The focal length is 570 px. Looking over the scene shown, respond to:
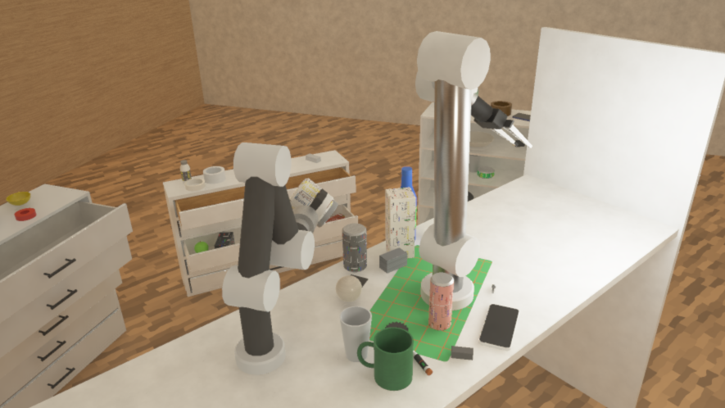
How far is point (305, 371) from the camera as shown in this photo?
4.005 feet

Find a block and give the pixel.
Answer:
[392, 260]

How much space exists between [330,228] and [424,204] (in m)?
0.517

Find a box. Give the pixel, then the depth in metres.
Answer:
[401, 220], 1.551 metres

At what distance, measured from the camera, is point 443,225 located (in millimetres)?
1315

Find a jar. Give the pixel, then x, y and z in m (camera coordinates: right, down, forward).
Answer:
(308,197), at (-0.138, -0.018, 1.444)

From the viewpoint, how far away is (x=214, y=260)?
2.640 meters

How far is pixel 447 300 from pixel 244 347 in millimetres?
465

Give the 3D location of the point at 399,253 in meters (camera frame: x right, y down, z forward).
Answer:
(0.101, 0.137, 1.557)

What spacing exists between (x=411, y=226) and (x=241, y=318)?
57.1 centimetres

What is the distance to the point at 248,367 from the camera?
1203mm

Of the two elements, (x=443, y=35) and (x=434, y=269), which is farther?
(x=434, y=269)

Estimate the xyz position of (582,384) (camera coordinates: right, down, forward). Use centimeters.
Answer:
(86.3, 70.8, 221.5)

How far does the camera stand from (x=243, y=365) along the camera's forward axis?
3.961 feet

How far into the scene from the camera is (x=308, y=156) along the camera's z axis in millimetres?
2930

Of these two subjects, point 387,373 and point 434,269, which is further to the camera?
point 434,269

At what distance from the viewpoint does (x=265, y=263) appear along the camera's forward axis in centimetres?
115.2

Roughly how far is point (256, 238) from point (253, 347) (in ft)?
0.815

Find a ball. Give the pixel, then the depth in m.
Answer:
[348, 288], 1.398 m

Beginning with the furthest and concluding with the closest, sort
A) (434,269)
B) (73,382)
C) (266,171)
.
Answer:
(73,382)
(434,269)
(266,171)

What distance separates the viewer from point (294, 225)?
1204 mm
